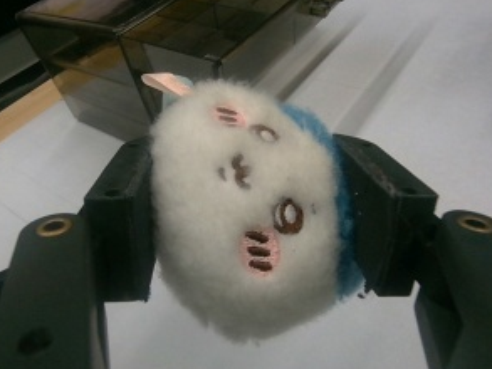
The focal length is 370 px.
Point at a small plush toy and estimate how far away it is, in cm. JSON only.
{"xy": [254, 222], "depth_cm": 8.5}
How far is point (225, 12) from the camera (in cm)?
27.1
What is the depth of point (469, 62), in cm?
30.3
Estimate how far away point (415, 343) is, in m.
0.170
